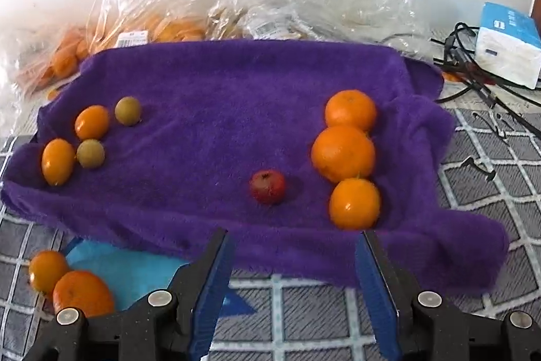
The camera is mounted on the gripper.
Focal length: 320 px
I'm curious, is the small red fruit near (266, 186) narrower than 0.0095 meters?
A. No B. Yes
A
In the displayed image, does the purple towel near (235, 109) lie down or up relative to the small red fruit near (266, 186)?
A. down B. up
B
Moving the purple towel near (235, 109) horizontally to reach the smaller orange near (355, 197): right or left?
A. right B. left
A
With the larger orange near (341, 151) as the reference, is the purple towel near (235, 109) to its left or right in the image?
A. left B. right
A
